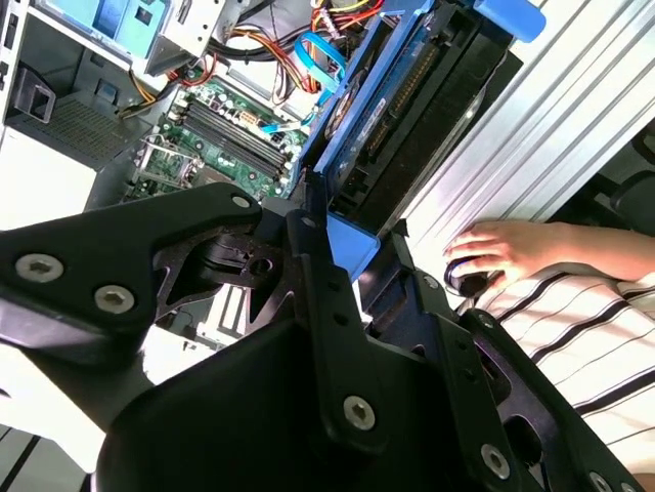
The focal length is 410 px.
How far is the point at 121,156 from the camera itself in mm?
427

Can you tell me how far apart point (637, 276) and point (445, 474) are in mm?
630

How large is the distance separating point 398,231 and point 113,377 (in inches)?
4.19

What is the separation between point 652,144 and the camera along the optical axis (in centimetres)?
94.9

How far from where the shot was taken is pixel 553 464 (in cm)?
8.6

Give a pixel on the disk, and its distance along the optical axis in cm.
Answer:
(409, 114), 12.8 cm

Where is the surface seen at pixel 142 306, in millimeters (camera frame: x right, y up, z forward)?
(-30, -10, 67)

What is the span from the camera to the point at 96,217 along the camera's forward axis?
79mm

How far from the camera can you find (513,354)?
0.109 metres

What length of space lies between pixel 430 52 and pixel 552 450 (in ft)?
0.358

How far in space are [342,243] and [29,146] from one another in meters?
0.362

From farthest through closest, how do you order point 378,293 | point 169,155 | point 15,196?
point 169,155, point 15,196, point 378,293

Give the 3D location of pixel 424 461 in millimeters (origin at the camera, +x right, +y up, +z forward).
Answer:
(17, -38, 70)

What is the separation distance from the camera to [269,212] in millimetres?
121

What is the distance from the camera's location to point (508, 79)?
318 mm

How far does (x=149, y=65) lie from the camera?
1.078 feet

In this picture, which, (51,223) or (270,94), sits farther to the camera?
(270,94)

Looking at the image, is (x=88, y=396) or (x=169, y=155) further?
(x=169, y=155)
